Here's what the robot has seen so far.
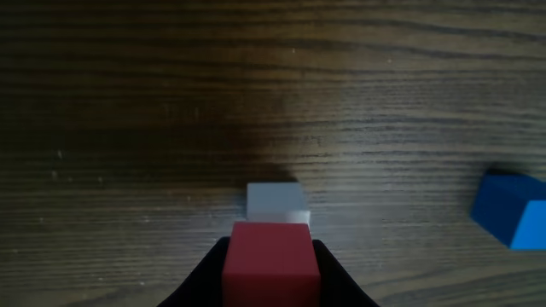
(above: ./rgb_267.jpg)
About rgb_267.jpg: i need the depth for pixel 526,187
128 millimetres

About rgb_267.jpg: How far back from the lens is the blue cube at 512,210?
124 millimetres

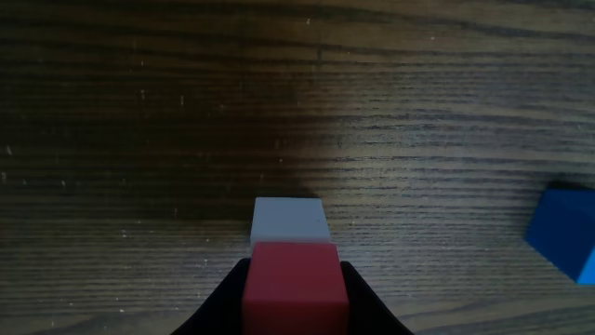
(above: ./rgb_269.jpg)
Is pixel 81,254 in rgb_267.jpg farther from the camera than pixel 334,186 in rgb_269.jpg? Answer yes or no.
yes

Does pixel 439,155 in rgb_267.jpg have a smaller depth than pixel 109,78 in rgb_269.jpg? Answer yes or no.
no

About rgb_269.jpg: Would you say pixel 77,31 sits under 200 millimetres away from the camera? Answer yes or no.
yes

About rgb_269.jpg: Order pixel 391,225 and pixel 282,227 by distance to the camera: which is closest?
pixel 282,227

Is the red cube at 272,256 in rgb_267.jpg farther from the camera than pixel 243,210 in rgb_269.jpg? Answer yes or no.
no

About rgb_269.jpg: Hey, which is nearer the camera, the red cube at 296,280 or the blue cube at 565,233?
the red cube

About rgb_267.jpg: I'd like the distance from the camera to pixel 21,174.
126 millimetres

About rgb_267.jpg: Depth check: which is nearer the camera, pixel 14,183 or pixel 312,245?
pixel 312,245

